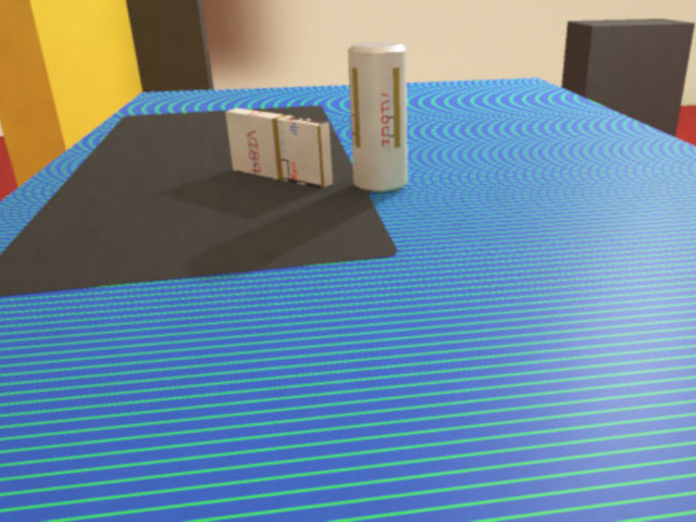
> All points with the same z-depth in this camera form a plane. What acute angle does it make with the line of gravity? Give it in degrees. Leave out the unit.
25
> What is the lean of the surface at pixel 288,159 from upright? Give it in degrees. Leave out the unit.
0
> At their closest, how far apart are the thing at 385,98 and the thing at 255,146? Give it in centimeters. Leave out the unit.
2.2
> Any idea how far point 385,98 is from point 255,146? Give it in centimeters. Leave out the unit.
16.5
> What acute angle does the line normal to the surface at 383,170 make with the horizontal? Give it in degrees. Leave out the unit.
0
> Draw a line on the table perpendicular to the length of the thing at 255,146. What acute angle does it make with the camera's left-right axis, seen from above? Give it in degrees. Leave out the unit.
50
